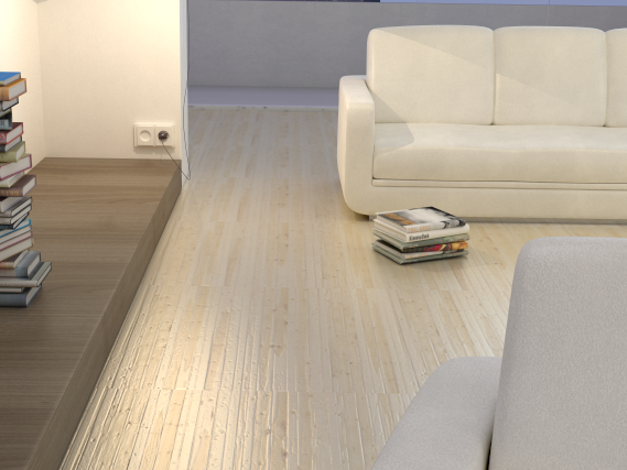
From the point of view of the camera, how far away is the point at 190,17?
8466 millimetres

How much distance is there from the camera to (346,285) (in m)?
3.72

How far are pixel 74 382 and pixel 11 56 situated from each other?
2334 millimetres

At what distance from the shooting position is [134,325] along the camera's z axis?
3.28m

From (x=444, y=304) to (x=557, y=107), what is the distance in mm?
1868

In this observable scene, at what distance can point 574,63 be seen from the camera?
501 cm

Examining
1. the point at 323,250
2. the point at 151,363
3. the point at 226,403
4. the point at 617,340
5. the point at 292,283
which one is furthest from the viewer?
the point at 323,250

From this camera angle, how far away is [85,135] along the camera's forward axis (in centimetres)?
501

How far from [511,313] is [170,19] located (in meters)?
3.80

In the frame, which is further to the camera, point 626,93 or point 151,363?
point 626,93

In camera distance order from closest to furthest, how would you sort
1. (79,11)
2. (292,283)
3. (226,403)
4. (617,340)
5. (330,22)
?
(617,340) < (226,403) < (292,283) < (79,11) < (330,22)

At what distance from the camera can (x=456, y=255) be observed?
13.4ft

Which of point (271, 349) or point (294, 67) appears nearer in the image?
point (271, 349)

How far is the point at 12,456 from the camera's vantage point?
83.0 inches

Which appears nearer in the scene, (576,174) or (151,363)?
(151,363)

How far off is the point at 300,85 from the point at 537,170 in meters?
4.41

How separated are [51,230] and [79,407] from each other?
1314mm

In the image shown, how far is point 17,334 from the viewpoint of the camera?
2762mm

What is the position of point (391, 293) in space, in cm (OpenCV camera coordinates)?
(29, 22, 366)

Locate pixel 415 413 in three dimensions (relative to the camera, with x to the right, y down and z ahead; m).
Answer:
(0.15, 0.26, 1.45)

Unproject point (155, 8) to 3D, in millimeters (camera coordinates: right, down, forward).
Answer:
(-785, -1130, 4839)

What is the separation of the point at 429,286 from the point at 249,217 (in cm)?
119

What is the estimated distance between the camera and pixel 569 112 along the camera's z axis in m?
5.01
